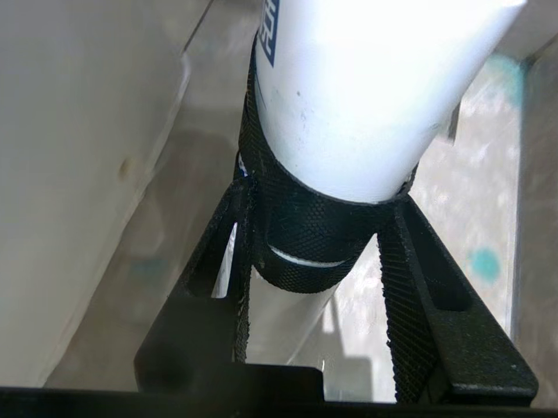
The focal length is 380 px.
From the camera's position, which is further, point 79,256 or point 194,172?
point 194,172

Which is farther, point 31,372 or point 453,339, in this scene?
point 31,372

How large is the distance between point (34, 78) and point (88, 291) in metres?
0.149

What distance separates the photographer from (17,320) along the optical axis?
0.653ft

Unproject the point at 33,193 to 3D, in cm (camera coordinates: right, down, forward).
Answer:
(-12.1, -0.8, 18.3)

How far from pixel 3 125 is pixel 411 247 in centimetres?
16.7

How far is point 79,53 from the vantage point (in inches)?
7.44

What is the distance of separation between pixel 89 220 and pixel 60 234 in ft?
0.083

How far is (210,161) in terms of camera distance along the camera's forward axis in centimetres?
30.9

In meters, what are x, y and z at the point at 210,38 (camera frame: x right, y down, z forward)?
(-0.065, -0.161, 0.351)

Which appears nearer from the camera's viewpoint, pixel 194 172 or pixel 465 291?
pixel 465 291

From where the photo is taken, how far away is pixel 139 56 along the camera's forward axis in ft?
0.809

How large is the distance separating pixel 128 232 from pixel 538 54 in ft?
1.407

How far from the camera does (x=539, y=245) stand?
11.85 inches

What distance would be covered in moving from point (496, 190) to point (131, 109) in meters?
0.316

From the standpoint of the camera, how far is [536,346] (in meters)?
0.270

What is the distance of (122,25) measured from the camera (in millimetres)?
220

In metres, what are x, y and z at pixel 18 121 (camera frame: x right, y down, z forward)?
(-0.114, -0.039, 0.163)

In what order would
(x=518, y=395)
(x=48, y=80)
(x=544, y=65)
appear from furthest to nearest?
(x=544, y=65)
(x=48, y=80)
(x=518, y=395)

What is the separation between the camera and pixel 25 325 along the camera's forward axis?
206 mm

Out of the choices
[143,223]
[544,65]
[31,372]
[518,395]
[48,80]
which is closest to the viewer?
[518,395]

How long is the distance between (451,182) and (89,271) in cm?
30.5

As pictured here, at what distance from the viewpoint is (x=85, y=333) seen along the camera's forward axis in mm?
253
